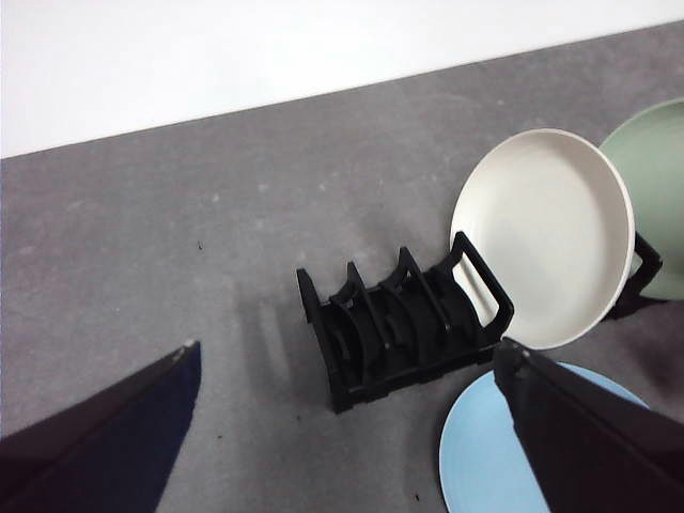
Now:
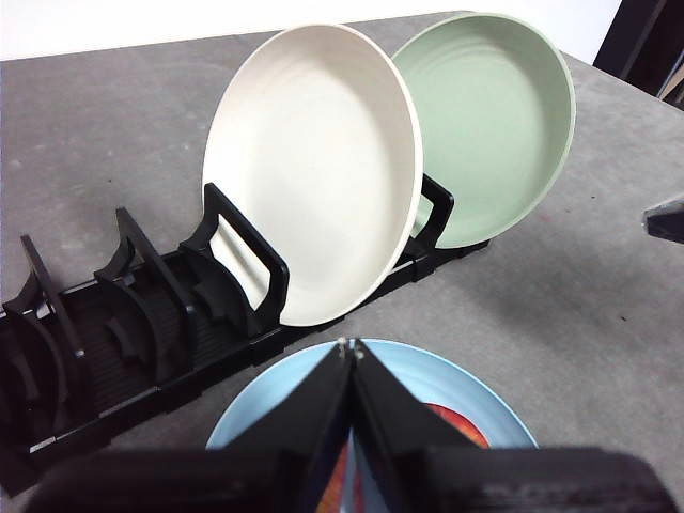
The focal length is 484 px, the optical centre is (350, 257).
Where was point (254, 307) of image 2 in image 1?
[483, 324]
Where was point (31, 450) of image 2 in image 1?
[350, 391]
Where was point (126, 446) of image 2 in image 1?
[396, 399]
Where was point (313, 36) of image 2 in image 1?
[558, 137]
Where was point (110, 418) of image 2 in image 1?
[390, 381]
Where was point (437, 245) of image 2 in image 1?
[641, 294]
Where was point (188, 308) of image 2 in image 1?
[447, 326]
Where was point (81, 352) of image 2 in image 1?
[388, 344]
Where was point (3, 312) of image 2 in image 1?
[328, 301]
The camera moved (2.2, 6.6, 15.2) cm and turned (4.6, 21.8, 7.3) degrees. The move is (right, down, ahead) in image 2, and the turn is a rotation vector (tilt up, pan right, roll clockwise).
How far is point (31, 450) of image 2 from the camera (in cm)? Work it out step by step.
Same point in image 1: (350, 391)
Lens distortion: small
Without the rotation = (350, 391) rotated by (-4.6, -21.8, -7.3) degrees = (176, 457)
Disparity in x = 176 − 31 = 145 px
Pixels from centre = 176 − 350 = -174 px
Depth = (focal length × move right − pixels from centre × move ahead) ÷ disparity = (484 × 2.2 − (-174) × 15.2) ÷ 145 = (1064.8 − (-2644.8)) ÷ 145 = 3709.6 ÷ 145 = 25.6 cm
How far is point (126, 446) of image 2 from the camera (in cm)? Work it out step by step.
Same point in image 1: (396, 399)
Lens distortion: small
Without the rotation = (396, 399) rotated by (-4.6, -21.8, -7.3) degrees = (229, 452)
Disparity in x = 229 − 126 = 103 px
Pixels from centre = 229 − 350 = -121 px
Depth = (focal length × move right − pixels from centre × move ahead) ÷ disparity = (484 × 2.2 − (-121) × 15.2) ÷ 103 = (1064.8 − (-1839.2)) ÷ 103 = 2904 ÷ 103 = 28.2 cm
